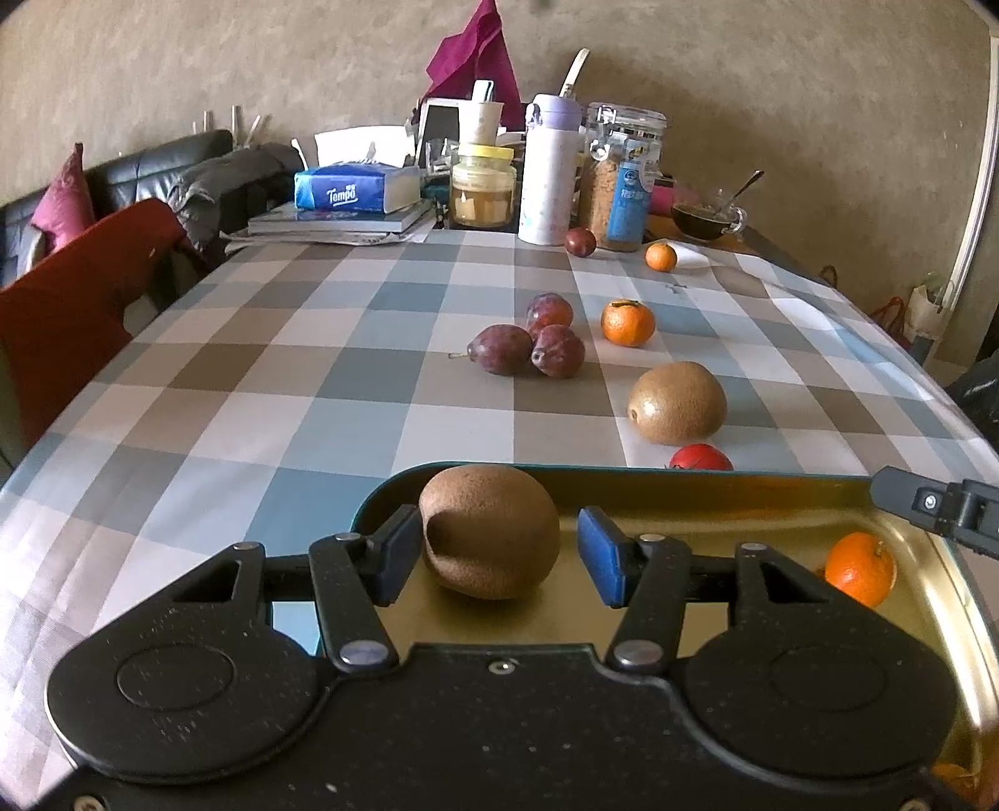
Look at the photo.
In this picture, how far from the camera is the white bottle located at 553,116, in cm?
Approximately 46.6 cm.
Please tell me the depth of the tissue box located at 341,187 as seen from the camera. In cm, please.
About 56.4 cm.
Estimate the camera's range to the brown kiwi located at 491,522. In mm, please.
Roughly 164 mm.
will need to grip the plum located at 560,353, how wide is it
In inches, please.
The plum located at 560,353: about 1.4 in.
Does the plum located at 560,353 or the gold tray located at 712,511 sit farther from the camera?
My answer is the plum.
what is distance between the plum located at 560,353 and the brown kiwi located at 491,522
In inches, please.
About 6.3 in.
